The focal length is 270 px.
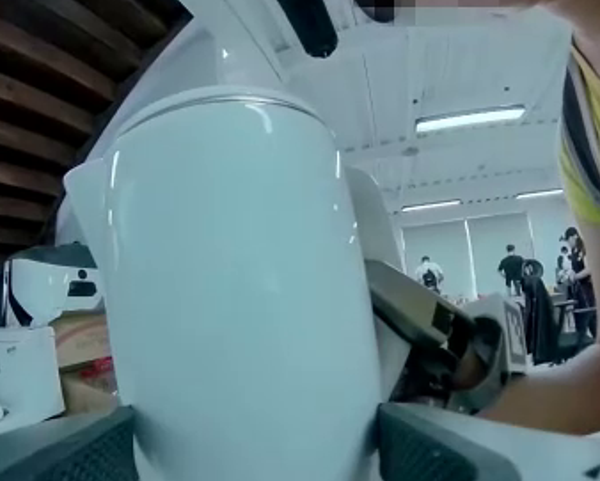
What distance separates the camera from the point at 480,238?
589.8cm

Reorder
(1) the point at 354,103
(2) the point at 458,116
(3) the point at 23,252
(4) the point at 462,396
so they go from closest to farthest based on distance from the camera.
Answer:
(4) the point at 462,396, (3) the point at 23,252, (2) the point at 458,116, (1) the point at 354,103

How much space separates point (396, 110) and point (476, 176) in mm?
2969

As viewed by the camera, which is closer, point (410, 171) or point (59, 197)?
point (59, 197)

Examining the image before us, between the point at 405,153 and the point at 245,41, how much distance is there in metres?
2.31

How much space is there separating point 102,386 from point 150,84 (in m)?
1.95

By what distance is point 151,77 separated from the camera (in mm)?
1649

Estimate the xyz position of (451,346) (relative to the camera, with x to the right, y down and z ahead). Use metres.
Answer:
(0.114, 0.075, 0.180)

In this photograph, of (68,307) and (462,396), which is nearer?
(462,396)

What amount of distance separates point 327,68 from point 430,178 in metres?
3.49

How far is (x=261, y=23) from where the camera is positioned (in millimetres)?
1690

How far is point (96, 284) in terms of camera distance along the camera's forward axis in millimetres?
1180

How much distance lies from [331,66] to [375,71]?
443 millimetres

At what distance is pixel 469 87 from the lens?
2.54m

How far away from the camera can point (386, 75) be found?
7.936 ft

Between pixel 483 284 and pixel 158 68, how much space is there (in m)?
7.01

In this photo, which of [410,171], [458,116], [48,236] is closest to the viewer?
[48,236]

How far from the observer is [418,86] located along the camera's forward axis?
2550 millimetres

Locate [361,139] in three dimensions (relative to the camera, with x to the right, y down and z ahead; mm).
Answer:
(824, -1343, 3526)

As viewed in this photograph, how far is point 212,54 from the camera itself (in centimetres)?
149.0

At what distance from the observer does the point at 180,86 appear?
1526mm

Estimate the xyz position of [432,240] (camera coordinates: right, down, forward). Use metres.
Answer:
(3.073, -0.043, 6.087)

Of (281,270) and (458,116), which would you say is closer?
(281,270)
